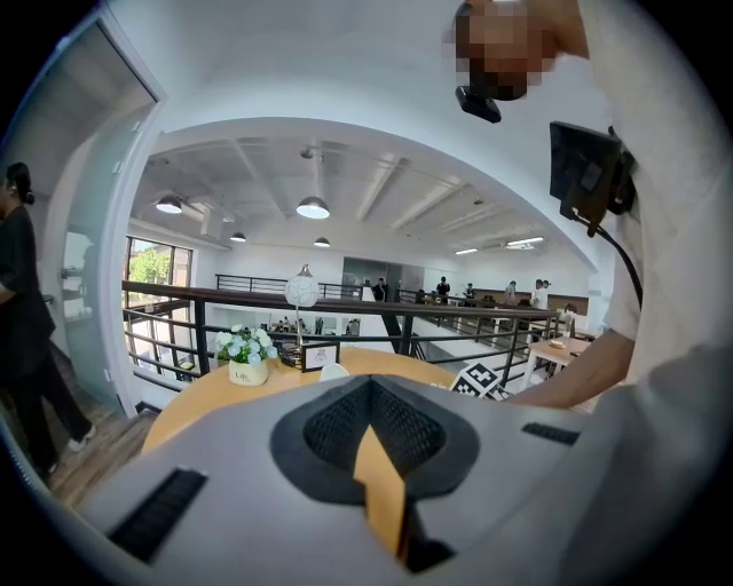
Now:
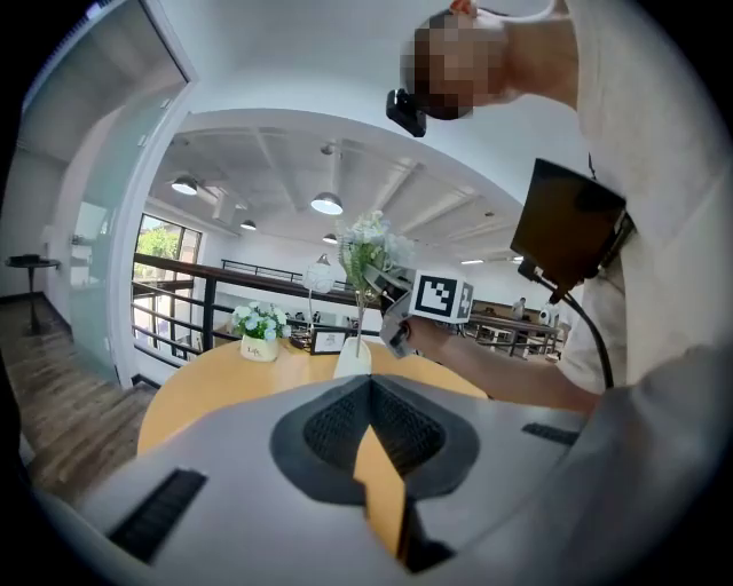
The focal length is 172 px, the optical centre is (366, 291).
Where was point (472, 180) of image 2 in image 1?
[458, 167]
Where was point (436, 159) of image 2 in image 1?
[420, 152]
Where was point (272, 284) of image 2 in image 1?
[260, 299]
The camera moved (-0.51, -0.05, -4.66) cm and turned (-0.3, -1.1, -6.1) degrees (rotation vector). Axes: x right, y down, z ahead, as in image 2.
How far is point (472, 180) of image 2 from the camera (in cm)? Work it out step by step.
Same point in image 1: (458, 167)
Lens distortion: too large to triangulate
Depth by eye ≈ 106.8 cm
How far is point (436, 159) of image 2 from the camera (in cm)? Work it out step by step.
Same point in image 1: (420, 152)
Lens distortion: too large to triangulate
Depth by eye ≈ 100.2 cm
